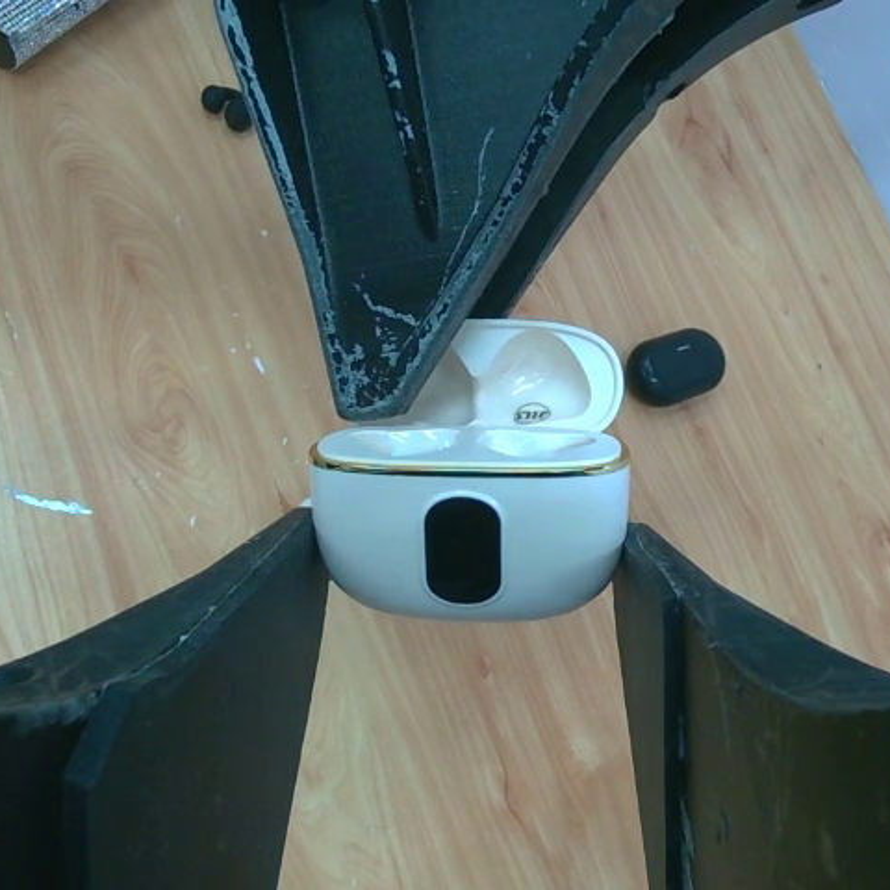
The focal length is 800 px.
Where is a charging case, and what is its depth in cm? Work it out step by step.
Location: (468, 499)
Edges: (312, 470), (627, 470)
Size in the image = 627 - 312 = 315 px
True size ~ 5.1 cm
Depth = focal length * true size / size in the image = 800 * 5.1 / 315 = 13.0 cm
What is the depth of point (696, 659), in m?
0.09
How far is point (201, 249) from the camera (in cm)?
37.7
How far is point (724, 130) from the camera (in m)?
0.56
